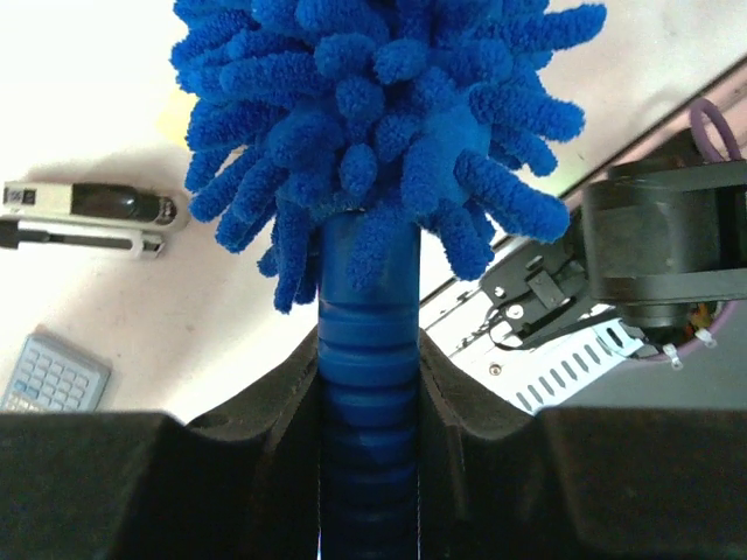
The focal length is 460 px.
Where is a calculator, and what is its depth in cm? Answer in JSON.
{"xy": [55, 378], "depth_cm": 40.3}
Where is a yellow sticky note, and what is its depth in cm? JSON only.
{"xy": [172, 125], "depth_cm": 39.2}
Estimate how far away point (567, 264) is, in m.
0.351
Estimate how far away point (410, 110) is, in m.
0.090
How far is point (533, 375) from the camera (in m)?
0.367
